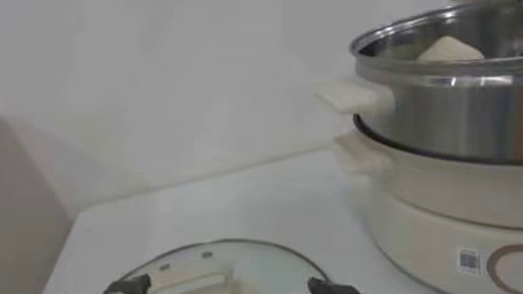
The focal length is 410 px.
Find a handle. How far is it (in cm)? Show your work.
Position in the image: (355, 96)
Opposite edges: (317, 95), (393, 95)
Size in the image = 393 − 317 = 76 px
Actual size ≈ 6.8 cm
Depth = focal length × actual size ÷ size in the image = 410 × 6.8 ÷ 76 = 36.7 cm
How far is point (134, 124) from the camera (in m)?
0.681
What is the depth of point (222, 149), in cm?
70.9
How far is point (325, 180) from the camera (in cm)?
62.1
